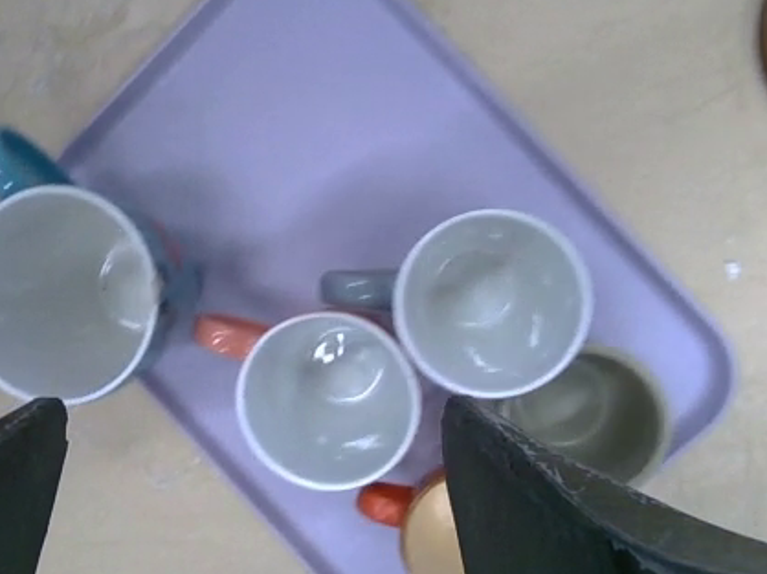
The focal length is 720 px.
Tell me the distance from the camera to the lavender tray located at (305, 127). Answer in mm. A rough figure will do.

349

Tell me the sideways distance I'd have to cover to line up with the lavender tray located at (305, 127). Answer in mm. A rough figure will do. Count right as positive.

16

